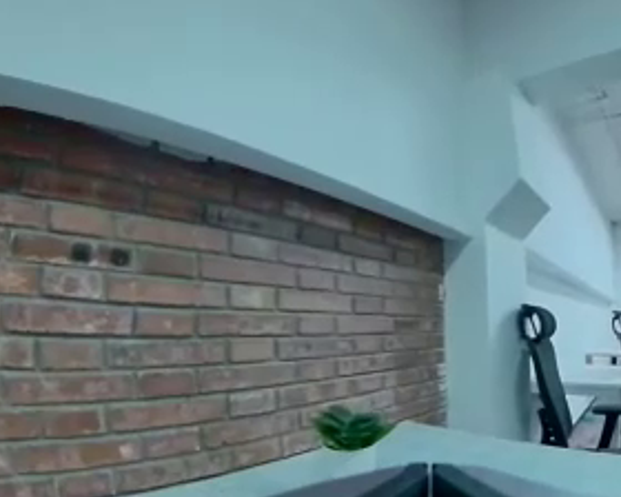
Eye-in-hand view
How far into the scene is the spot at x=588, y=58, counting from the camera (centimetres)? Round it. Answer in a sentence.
It's about 95 cm away.

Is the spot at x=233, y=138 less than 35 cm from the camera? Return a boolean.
False

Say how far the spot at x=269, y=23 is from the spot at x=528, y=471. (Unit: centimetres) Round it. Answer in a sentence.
It comes to 115 cm.

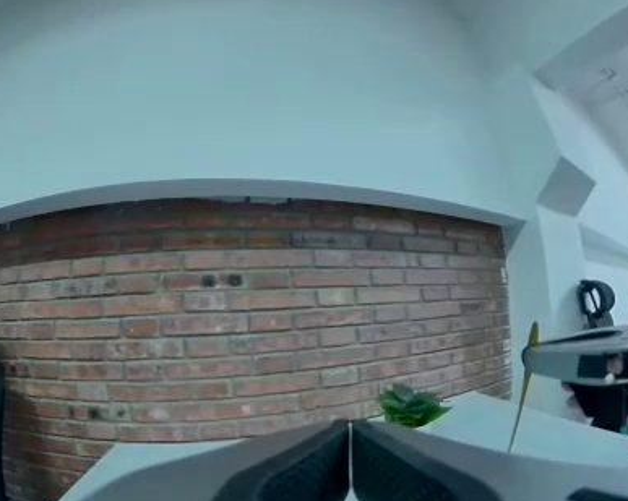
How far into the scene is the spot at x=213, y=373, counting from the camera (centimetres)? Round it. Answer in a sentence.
It's about 58 cm away.

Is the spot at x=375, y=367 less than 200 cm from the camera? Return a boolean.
True

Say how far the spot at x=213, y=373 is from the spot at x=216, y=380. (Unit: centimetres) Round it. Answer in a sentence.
It comes to 2 cm.

